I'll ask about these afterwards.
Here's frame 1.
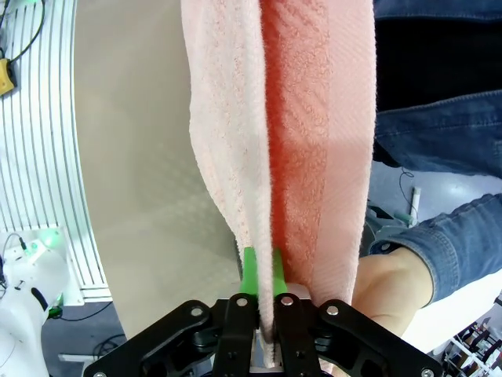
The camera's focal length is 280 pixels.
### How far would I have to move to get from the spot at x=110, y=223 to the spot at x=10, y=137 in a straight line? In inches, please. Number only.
15.3

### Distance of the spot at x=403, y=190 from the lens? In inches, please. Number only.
73.7

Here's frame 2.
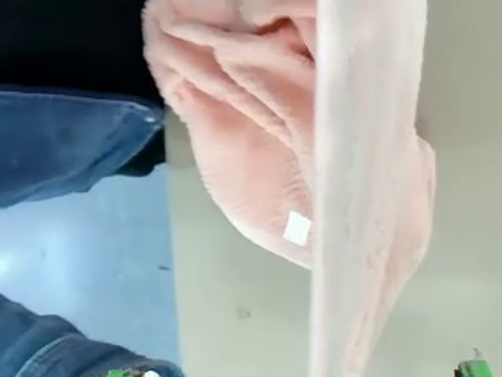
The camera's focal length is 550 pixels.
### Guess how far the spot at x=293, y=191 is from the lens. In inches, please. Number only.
23.9

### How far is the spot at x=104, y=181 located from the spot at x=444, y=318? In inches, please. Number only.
61.7

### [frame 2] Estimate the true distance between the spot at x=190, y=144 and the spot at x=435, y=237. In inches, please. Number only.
12.1

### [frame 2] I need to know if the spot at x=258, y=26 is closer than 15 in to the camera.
no

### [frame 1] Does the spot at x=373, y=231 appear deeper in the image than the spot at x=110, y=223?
yes

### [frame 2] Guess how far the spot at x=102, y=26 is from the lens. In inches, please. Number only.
22.0

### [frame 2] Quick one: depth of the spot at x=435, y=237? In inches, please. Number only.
21.6

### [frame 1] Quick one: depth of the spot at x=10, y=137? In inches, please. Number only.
20.6

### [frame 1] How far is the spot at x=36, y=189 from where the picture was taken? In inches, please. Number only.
22.6

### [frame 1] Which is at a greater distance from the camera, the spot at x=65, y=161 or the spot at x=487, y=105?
spot at x=65, y=161

